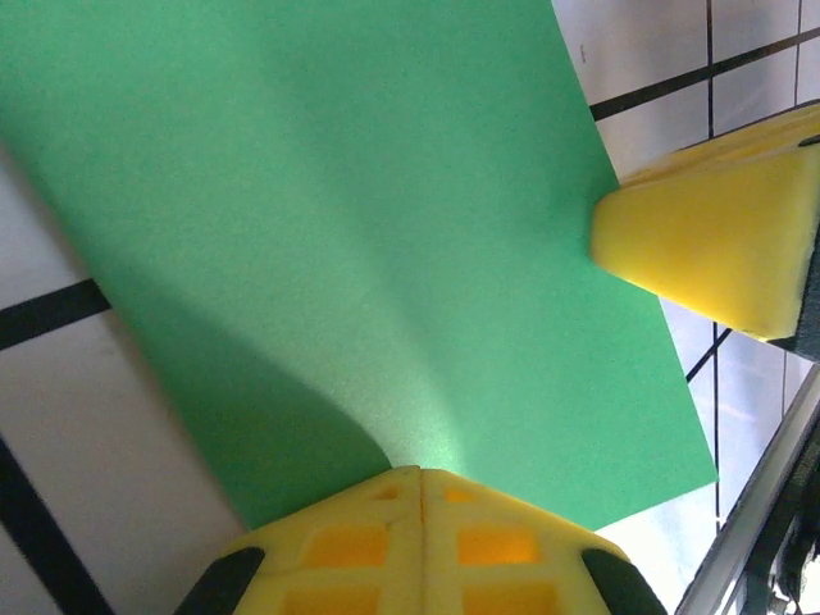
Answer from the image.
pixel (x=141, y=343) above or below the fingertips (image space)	above
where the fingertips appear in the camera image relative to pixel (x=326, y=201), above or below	below
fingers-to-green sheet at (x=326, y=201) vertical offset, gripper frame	up: 0.053 metres
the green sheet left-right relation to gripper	left
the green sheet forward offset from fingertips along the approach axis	0.006 metres
